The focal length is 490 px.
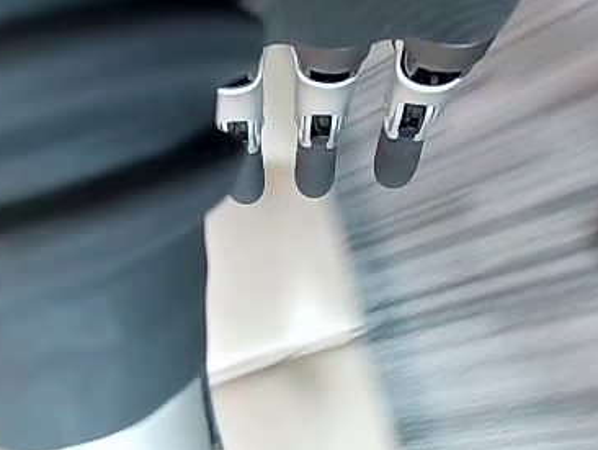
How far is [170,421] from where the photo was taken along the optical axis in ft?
0.24

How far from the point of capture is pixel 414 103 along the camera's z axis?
145 millimetres

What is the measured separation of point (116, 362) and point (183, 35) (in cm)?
4.3

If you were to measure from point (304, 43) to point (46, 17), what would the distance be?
1.94 inches

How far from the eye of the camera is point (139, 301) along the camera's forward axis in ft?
0.21

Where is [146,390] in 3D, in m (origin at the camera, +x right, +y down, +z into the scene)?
(-0.022, 0.023, 0.069)

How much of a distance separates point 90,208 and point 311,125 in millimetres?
115

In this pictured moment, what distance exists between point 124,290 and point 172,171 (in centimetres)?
1.7

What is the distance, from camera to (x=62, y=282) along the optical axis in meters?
0.06

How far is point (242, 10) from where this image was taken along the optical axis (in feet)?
0.21

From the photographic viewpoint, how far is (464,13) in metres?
0.09

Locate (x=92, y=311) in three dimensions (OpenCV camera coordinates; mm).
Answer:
(-26, 11, 62)

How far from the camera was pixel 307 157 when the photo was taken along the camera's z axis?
0.18 m

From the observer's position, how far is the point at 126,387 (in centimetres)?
6.7

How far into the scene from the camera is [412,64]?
130mm

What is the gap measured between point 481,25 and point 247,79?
5.9cm

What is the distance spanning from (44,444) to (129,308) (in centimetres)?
2.3

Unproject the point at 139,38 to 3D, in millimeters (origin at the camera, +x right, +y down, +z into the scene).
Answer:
(-17, -20, 53)
